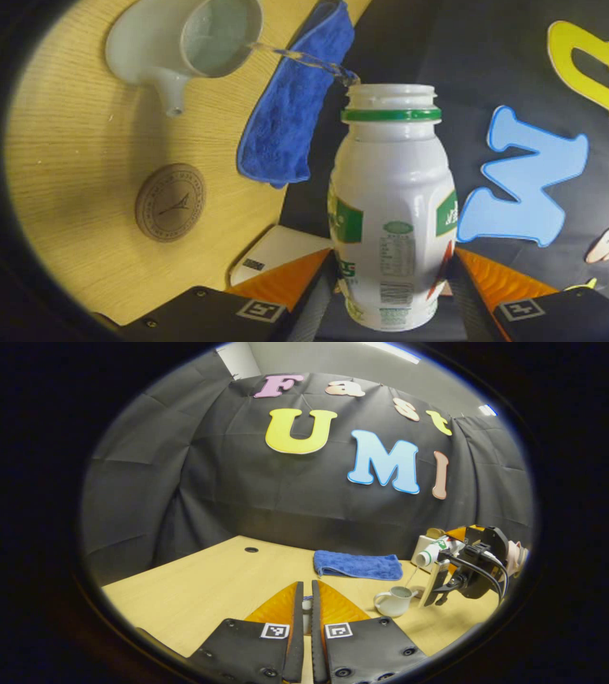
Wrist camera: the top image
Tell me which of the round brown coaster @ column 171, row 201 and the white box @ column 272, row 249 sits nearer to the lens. round brown coaster
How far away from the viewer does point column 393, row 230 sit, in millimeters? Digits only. 90
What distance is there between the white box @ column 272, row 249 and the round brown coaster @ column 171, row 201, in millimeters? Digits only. 241
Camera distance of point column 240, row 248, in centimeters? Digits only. 38.5
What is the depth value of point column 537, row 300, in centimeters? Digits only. 4.4
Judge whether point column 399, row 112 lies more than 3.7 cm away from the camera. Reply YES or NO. YES
